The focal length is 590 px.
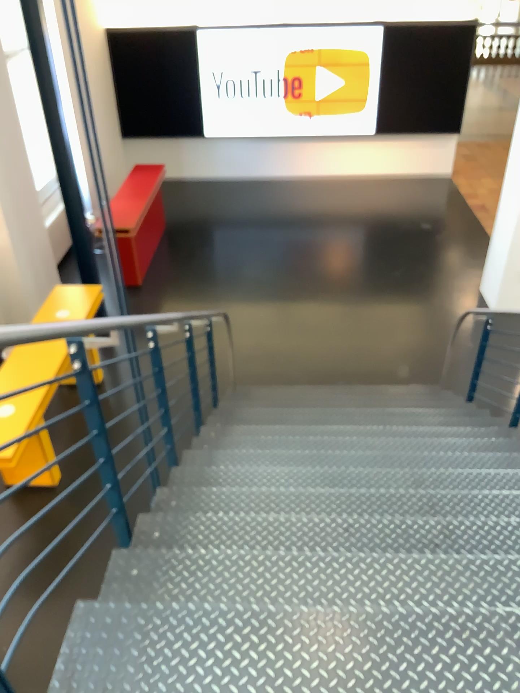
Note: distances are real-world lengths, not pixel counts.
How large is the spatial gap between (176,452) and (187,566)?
1472mm

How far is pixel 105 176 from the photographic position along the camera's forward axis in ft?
7.21

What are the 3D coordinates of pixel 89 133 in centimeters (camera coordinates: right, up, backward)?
(-61, 74, -211)

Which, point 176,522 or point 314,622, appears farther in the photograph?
point 176,522

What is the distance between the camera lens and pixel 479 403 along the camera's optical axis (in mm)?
4723

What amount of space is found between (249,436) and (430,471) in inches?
50.9

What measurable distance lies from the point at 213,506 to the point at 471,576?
1.07m

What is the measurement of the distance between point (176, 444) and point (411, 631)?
2.14 metres

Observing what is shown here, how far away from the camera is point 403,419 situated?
420 centimetres

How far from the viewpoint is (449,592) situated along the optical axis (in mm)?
1705

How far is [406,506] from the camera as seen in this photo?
7.96 feet

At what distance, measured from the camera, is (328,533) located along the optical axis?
2.17m

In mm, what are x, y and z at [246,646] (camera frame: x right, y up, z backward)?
(-32, -787, -1496)

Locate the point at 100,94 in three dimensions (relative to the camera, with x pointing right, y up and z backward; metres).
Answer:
(-0.57, 0.88, -2.10)

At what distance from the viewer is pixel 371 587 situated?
1.75 m

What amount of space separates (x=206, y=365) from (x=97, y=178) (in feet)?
7.52

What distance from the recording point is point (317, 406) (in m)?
4.65

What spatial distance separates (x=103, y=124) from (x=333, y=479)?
6.05 ft

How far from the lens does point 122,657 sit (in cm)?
149
